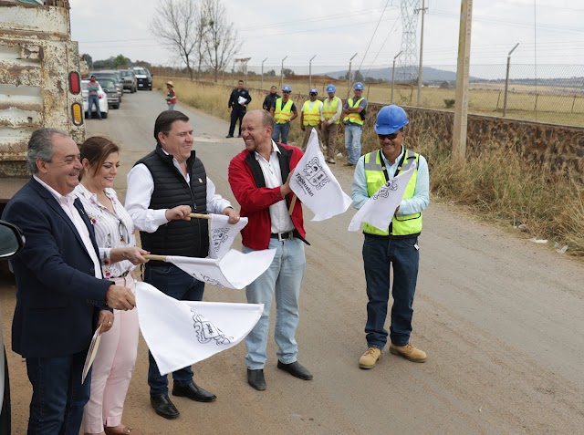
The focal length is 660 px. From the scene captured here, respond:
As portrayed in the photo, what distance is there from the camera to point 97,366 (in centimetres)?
370

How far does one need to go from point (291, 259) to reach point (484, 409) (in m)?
1.69

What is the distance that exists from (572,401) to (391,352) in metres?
1.44

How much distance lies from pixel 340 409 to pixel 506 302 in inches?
111

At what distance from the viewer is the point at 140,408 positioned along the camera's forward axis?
14.7 ft

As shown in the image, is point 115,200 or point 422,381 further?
point 422,381

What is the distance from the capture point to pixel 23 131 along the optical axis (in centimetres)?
704

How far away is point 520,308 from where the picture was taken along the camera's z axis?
6.46m

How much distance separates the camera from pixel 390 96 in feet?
81.1

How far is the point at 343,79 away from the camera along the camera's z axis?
27.2m

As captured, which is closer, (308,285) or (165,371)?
(165,371)

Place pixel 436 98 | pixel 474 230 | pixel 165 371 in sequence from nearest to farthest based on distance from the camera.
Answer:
pixel 165 371, pixel 474 230, pixel 436 98

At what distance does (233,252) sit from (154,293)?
0.80 metres

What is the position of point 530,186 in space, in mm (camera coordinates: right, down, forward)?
(3661, -476, 10141)

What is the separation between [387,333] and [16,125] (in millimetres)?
4455

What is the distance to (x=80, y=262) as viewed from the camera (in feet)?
10.7

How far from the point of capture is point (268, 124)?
4.62 meters

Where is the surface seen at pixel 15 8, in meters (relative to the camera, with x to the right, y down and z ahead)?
(-2.83, -2.13, 6.75)

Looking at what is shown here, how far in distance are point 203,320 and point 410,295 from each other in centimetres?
213

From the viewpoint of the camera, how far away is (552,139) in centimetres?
1052

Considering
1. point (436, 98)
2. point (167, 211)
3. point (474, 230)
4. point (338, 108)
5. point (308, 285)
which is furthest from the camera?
point (436, 98)

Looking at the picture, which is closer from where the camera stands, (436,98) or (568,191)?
(568,191)

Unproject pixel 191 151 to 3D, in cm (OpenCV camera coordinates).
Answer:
(-67, -43, 437)
